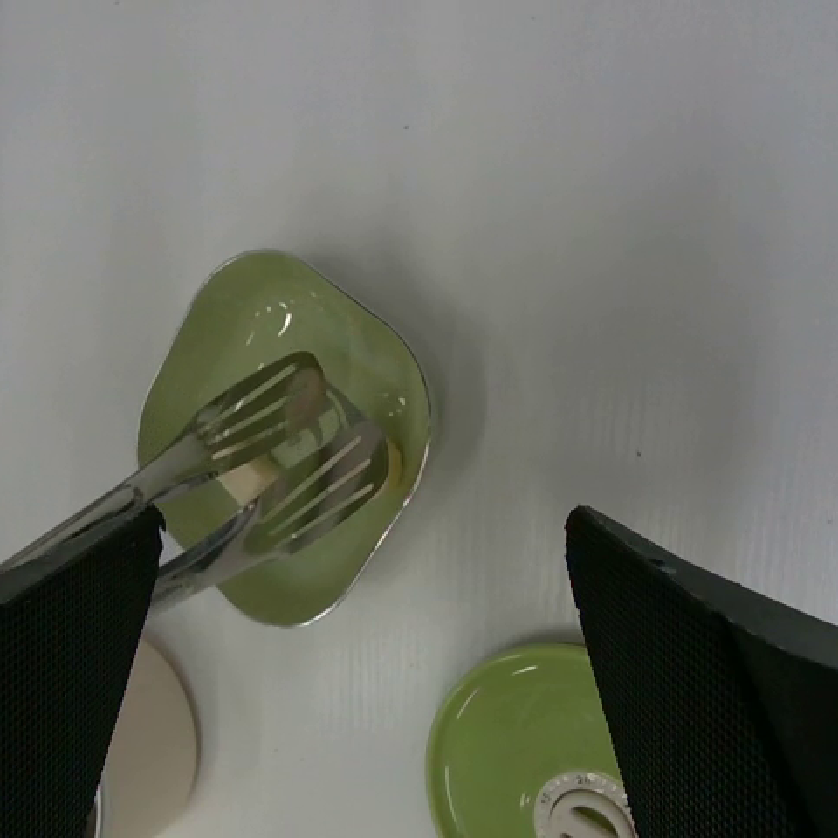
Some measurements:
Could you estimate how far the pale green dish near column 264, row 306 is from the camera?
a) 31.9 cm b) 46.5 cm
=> a
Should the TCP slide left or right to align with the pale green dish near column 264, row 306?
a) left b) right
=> a
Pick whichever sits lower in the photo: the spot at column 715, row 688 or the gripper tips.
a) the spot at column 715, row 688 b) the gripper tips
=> a
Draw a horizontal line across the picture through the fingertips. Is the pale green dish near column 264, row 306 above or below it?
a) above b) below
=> a
